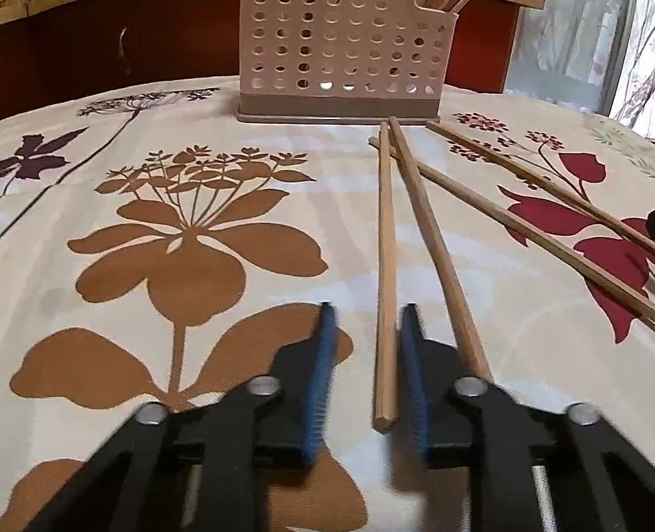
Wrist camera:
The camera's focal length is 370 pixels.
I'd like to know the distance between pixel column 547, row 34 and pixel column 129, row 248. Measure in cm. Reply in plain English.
Measured point to point, pixel column 547, row 34 and pixel column 129, row 248 are 163.2 centimetres apart.
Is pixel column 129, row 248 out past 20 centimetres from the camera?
No.
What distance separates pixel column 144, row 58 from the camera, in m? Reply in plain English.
Pixel column 144, row 58 lies at roughly 0.601 metres from the camera.
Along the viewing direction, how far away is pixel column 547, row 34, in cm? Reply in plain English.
The depth of pixel column 547, row 34 is 109.6 centimetres.
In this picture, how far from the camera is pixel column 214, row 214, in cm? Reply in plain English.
Pixel column 214, row 214 lies at roughly 18.6 centimetres from the camera.
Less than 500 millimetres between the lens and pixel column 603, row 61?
No.
